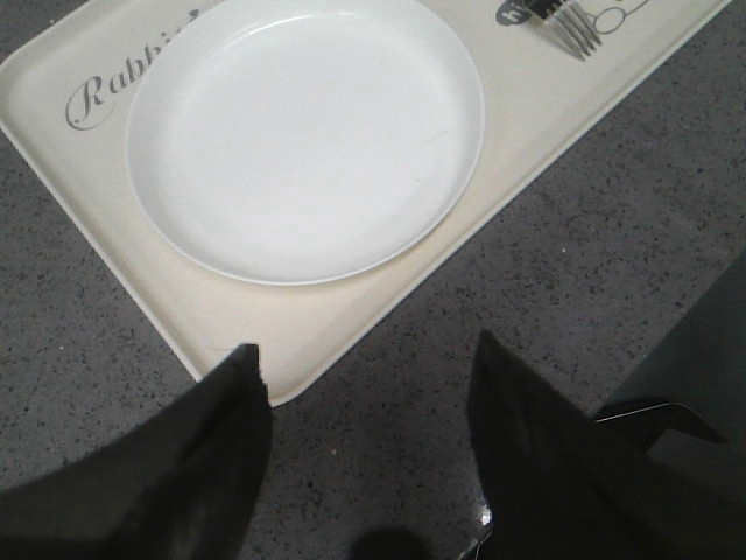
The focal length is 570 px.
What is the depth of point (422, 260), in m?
0.280
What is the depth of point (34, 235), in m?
0.307
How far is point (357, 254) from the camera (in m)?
0.282
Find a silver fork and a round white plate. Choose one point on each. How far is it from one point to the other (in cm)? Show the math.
Silver fork: pixel (578, 29), depth ~ 32.5 cm
Round white plate: pixel (304, 133), depth ~ 31.3 cm
Difference in the image plane ~ 16.5 cm
Depth difference = 32.5 - 31.3 = 1.2 cm
Straight-line distance = sqrt(difference in the image plane**2 + depth difference**2) = sqrt(16.5**2 + 1.2**2) = 16.5 cm
